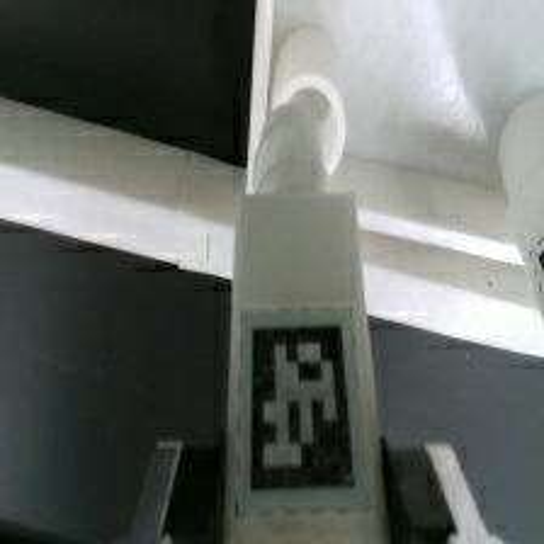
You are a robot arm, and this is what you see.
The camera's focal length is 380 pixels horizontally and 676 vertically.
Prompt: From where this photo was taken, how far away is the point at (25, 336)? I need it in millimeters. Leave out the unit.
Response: 287

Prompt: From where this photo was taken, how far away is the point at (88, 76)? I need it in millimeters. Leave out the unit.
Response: 198

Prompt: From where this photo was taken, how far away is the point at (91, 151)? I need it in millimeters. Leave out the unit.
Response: 203

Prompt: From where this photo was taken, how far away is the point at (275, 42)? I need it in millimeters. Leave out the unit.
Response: 184

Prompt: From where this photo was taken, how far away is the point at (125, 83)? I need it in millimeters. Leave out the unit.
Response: 199

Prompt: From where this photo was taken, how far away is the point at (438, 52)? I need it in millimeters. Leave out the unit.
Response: 182

